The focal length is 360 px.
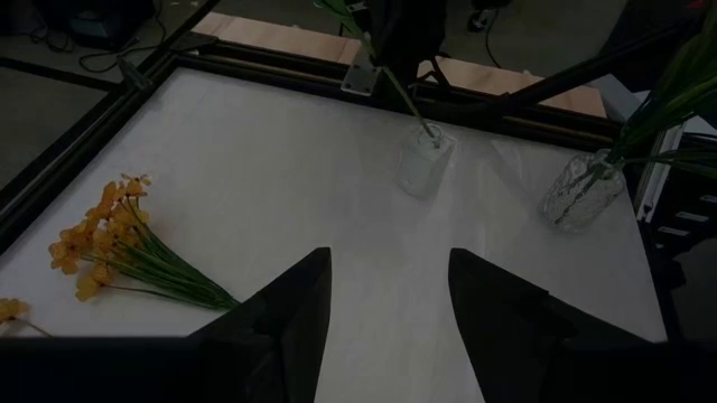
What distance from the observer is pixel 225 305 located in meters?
0.369

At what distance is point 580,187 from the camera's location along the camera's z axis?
0.420 metres

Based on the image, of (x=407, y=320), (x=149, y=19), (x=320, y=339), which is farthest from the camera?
(x=149, y=19)

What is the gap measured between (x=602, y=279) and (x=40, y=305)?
2.019 feet

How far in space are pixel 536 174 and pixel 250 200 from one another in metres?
0.402

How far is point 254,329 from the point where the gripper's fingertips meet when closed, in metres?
0.056

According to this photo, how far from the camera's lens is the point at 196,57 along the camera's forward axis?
1.976ft

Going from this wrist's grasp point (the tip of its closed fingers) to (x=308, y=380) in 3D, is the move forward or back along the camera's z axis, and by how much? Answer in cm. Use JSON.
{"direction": "back", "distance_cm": 3.0}

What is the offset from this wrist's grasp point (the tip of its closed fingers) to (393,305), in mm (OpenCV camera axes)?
(25, 89, 282)

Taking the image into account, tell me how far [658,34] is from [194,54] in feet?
2.162

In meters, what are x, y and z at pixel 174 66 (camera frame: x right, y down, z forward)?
(-0.312, -0.230, 0.600)

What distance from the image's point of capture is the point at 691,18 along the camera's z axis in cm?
39.3

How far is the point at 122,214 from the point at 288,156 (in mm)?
213

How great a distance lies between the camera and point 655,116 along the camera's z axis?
1.082ft

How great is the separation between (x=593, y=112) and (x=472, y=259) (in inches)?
25.65

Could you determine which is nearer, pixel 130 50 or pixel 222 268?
pixel 222 268

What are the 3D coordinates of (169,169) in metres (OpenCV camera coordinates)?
(-0.254, -0.047, 0.479)

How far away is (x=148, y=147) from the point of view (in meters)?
0.499

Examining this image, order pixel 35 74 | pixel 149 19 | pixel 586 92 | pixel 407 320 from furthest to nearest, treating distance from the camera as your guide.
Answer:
pixel 149 19 > pixel 35 74 > pixel 586 92 > pixel 407 320

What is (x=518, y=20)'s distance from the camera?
8.619ft

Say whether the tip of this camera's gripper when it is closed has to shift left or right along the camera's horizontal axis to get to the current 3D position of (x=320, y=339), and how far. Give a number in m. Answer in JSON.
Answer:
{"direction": "left", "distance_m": 0.020}

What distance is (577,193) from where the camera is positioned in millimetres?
426

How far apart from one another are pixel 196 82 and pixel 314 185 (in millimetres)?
291

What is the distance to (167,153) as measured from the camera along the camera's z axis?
49.4cm

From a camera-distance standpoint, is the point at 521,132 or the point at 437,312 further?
the point at 521,132

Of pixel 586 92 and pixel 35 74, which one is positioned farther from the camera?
pixel 35 74

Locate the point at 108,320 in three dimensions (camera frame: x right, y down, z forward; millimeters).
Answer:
(-252, 116, 357)
